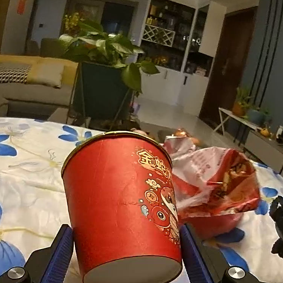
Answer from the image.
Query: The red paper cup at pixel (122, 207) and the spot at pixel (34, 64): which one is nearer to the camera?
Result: Looking at the red paper cup at pixel (122, 207) and the spot at pixel (34, 64), what sits nearer the lens is the red paper cup at pixel (122, 207).
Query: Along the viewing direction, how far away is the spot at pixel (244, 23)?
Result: As far as I can tell, the spot at pixel (244, 23) is 3.4m from the camera.
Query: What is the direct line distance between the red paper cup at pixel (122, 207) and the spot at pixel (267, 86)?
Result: Measured in 3D, the distance from the red paper cup at pixel (122, 207) to the spot at pixel (267, 86) is 3.2m.
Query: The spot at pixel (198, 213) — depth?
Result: The estimated depth of the spot at pixel (198, 213) from the camera is 0.2m.
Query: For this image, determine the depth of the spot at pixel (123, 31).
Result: The spot at pixel (123, 31) appears at a camera distance of 4.7m.
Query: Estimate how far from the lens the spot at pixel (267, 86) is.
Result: The spot at pixel (267, 86) is at a depth of 2.7m.
